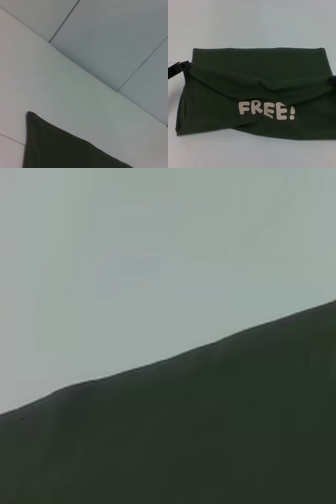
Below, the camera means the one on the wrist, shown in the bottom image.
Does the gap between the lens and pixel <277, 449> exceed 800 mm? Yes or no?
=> no
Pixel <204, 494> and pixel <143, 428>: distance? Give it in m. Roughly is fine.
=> roughly 0.08 m
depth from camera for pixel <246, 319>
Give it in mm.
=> roughly 534 mm
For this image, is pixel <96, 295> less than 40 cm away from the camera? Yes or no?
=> no
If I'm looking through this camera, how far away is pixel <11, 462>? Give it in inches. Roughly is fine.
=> roughly 23 in
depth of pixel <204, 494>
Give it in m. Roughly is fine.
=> roughly 0.45 m
